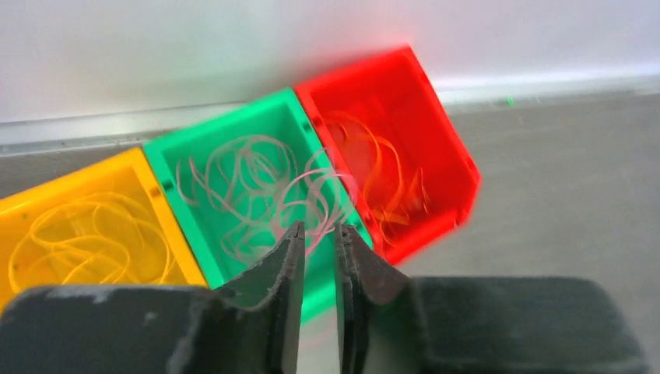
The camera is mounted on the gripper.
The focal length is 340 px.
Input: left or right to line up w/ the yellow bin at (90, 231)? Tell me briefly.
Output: Confirmed: left.
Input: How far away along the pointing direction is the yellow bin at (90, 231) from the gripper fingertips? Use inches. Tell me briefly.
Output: I'd say 2.9 in.
